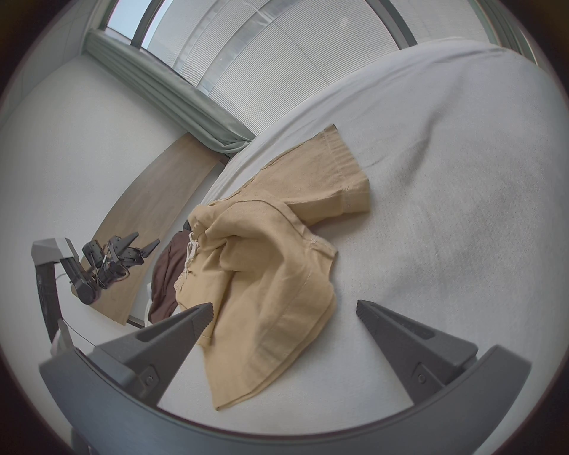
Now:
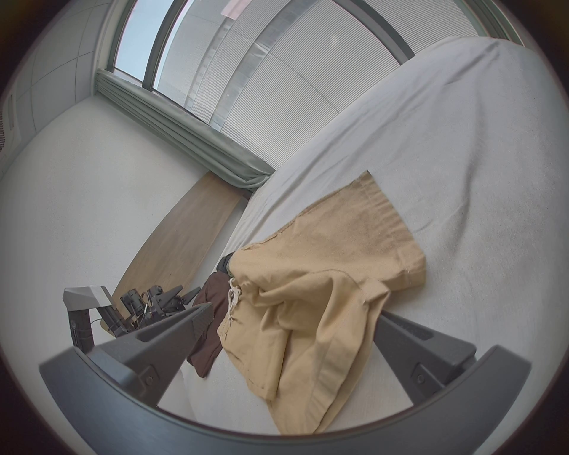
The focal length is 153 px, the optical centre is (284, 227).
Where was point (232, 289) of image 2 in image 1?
[191, 242]
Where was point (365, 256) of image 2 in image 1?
[310, 192]
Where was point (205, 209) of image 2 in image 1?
[179, 171]
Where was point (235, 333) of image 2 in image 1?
[189, 285]
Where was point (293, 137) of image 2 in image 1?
[278, 104]
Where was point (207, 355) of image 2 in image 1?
[164, 311]
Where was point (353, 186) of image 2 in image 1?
[317, 138]
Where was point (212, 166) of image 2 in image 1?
[190, 127]
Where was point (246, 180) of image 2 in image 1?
[224, 144]
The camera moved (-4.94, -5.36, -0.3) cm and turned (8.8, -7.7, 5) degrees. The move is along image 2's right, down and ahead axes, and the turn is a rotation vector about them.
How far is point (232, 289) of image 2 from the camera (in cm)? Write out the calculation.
Same point in image 1: (191, 242)
Lens distortion: too large to triangulate
Depth ≈ 40.0 cm
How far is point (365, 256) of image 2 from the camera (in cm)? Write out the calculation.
Same point in image 1: (310, 192)
Lens distortion: too large to triangulate
Depth ≈ 17.3 cm
